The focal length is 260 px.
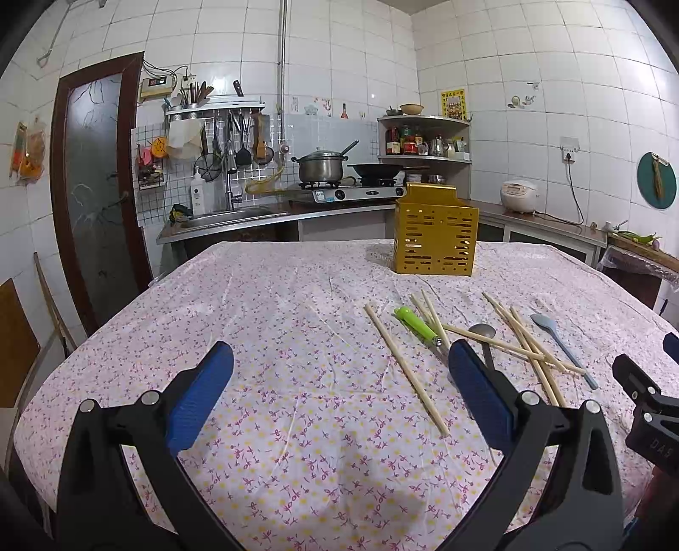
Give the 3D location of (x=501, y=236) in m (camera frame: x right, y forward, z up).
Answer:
(0.878, 1.215, 0.183)

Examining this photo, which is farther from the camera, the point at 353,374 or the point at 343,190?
the point at 343,190

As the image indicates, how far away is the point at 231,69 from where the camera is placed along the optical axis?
116.5 centimetres

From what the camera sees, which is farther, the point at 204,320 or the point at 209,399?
the point at 204,320

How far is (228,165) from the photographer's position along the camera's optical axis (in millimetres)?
1083

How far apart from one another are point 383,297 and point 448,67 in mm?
2333

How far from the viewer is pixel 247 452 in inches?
5.91

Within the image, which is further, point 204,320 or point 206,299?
point 206,299

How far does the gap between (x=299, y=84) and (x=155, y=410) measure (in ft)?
6.21

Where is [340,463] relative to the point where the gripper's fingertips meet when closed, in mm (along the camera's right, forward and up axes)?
(1, 17, -100)

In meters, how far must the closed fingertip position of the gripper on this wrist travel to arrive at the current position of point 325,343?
0.16

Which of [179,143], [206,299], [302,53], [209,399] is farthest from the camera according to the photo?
[302,53]

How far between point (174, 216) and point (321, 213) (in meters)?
0.81

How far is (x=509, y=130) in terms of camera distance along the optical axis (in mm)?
1403

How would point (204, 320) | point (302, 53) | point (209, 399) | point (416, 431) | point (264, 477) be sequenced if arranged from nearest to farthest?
point (209, 399) < point (264, 477) < point (416, 431) < point (204, 320) < point (302, 53)

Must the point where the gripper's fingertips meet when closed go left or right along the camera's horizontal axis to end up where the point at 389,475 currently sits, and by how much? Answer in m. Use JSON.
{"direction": "right", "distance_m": 0.034}

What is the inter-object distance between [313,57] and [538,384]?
2.06 metres

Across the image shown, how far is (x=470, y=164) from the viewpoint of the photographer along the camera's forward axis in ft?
5.84

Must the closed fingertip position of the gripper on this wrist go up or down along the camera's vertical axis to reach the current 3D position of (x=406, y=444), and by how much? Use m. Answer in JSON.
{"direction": "down", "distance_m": 0.095}

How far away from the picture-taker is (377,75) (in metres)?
1.70

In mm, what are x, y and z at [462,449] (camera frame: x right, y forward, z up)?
(92, 146, -134)

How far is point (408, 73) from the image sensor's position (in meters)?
1.84

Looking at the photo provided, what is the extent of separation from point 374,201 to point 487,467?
138.6 cm

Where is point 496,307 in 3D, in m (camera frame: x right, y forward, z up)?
(0.236, 0.341, -0.055)

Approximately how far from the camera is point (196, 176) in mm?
1261

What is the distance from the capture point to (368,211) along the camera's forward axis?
1389mm

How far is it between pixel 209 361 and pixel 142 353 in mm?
242
